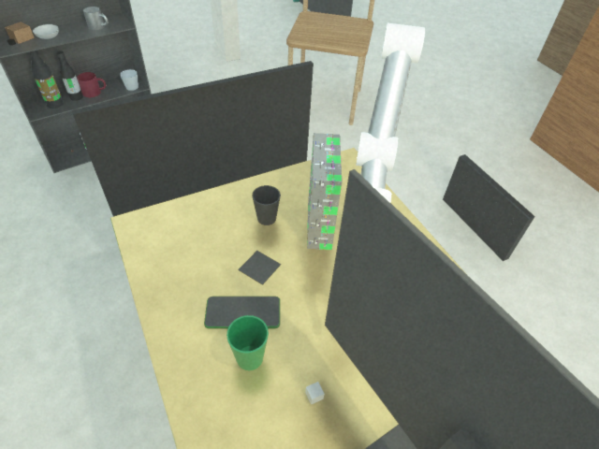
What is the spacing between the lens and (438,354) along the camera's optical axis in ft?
1.733

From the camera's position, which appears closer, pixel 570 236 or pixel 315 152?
pixel 315 152

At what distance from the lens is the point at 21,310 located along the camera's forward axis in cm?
176.4

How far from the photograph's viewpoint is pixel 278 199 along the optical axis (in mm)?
1066

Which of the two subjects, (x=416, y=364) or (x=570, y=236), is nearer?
(x=416, y=364)

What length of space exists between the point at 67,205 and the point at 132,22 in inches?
35.66

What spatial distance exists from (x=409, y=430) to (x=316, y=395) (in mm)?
191

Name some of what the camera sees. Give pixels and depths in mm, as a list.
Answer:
- tile (259, 267): 1030 mm
- box (324, 191): 933 mm
- cube (314, 393): 816 mm
- phone (239, 307): 950 mm

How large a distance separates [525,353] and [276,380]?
0.545 metres

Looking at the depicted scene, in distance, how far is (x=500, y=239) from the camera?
78.48 inches

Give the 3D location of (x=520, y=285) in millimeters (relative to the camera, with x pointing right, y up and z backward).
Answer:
(956, -265, -1939)

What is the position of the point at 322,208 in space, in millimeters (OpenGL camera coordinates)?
(50, 35, -970)

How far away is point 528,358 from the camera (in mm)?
405

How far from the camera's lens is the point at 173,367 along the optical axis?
865 mm

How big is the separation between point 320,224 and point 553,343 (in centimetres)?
129.4

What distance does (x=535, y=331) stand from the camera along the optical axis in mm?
1791

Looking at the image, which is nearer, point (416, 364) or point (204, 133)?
point (416, 364)

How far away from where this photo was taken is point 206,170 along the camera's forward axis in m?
1.548
